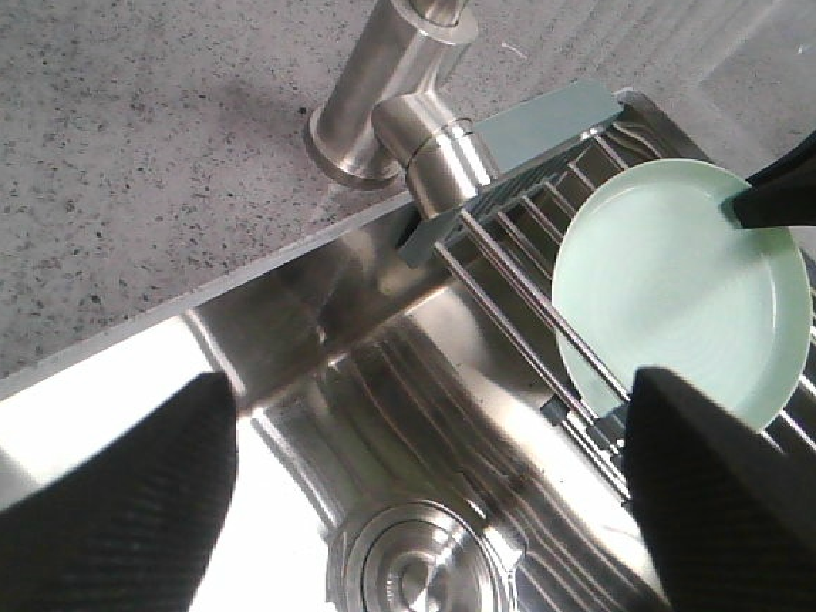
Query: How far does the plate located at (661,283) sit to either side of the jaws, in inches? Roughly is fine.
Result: right by 6
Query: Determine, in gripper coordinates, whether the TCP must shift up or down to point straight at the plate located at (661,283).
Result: down
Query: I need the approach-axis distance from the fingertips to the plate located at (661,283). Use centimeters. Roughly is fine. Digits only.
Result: 35
